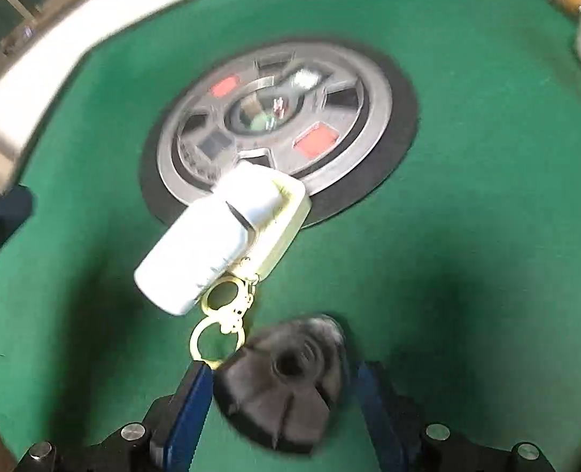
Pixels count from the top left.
Query: Looking at this photo, what's the depth of the green felt table at <493, 245> (mm)?
Result: Roughly 167 millimetres.
Query: Looking at this photo, what's the depth of the white plastic bottle at <199, 250> (mm)?
Result: Roughly 161 millimetres.
Query: Looking at this photo, what's the depth of the pale yellow case at <287, 223> (mm)?
Result: Roughly 189 millimetres.
Query: Looking at this photo, what's the depth of pixel <332, 279> (mm)?
Result: Roughly 185 millimetres.
Query: Looking at this photo, what's the depth of pixel <228, 392> (mm)?
Result: Roughly 169 millimetres.
